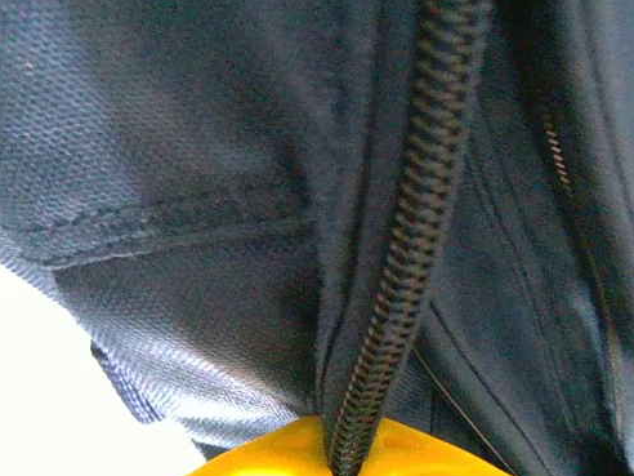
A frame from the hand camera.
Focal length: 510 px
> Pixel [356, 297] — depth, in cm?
Depth: 7 centimetres.
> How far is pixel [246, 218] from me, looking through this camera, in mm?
That's 78 millimetres.
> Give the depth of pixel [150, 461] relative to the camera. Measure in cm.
Close to 14 centimetres.
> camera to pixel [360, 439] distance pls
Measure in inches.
It's 3 inches away.
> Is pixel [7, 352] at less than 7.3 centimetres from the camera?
no
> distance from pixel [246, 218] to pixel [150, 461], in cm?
It comes to 10 centimetres.
